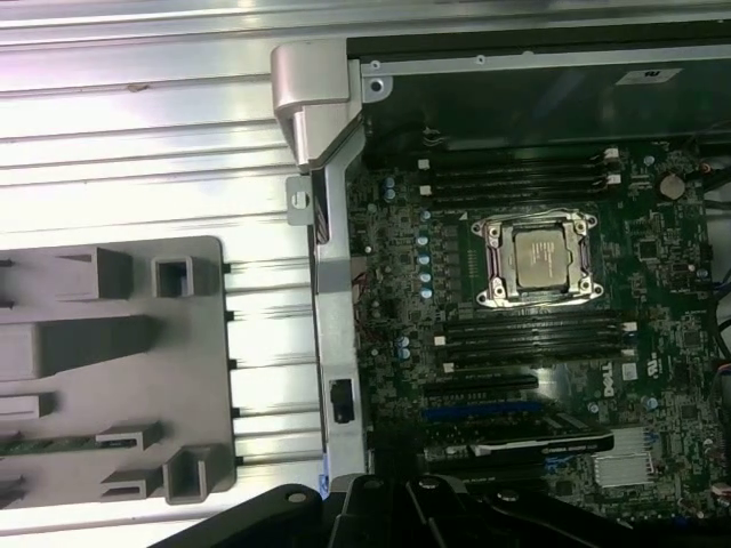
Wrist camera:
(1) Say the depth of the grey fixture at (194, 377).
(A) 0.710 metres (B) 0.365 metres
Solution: (B)
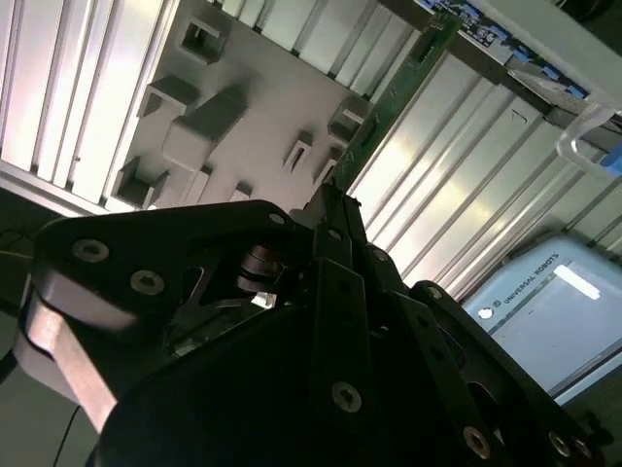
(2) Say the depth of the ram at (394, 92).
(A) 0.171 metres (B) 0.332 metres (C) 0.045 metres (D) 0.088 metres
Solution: (A)
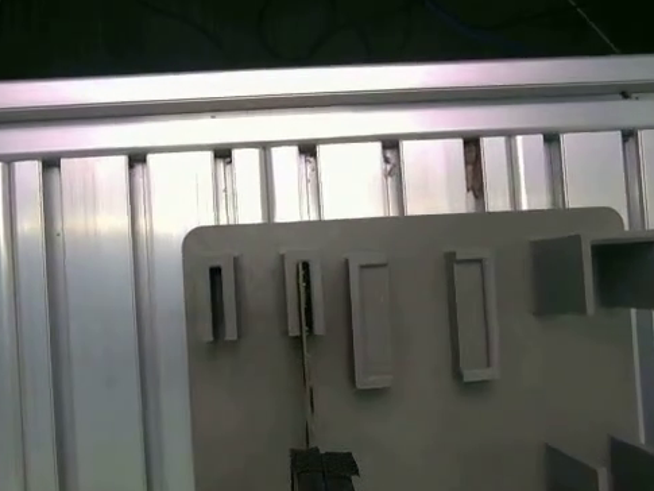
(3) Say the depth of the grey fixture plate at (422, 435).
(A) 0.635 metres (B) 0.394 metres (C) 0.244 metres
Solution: (C)
